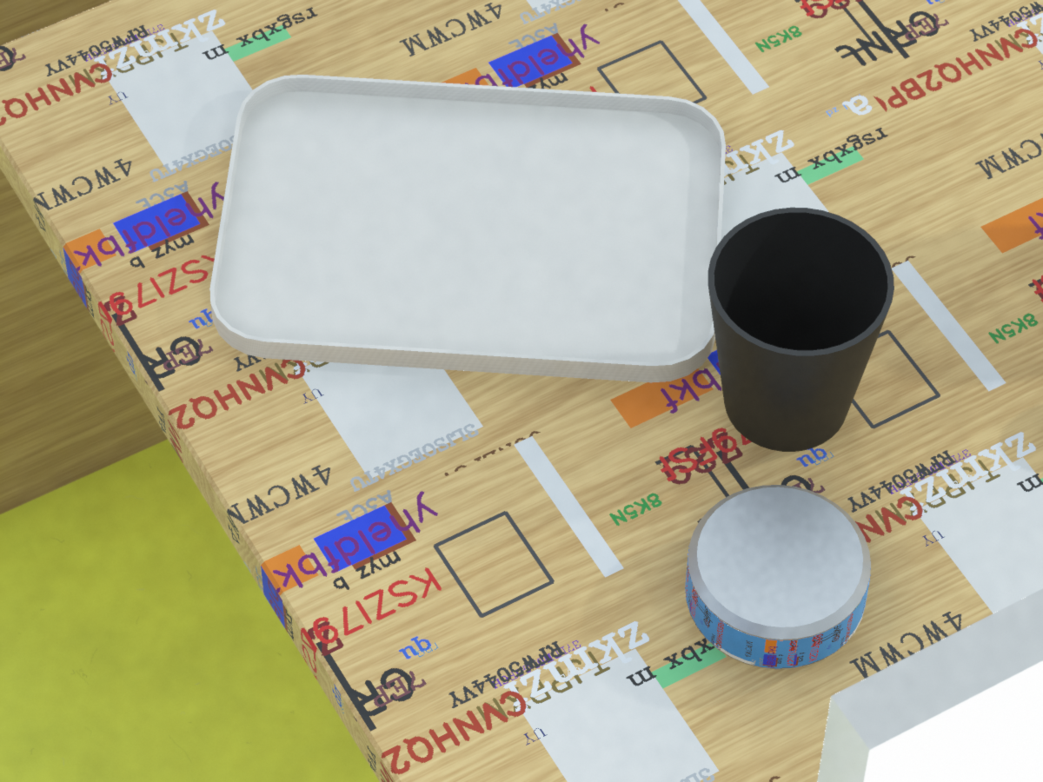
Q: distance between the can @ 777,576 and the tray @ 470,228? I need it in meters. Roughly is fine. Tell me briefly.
Straight line: 0.3 m.
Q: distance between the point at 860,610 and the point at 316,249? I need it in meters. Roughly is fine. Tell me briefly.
Straight line: 0.3 m.
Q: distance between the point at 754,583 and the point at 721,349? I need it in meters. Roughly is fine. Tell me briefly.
Straight line: 0.1 m.
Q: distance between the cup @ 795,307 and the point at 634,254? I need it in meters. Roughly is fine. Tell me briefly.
Straight line: 0.1 m.
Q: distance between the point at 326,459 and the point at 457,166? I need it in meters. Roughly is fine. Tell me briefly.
Straight line: 0.2 m.
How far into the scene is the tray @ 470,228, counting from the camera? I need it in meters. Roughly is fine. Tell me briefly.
Depth: 1.7 m.
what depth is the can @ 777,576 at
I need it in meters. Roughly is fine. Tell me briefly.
Looks like 1.6 m.
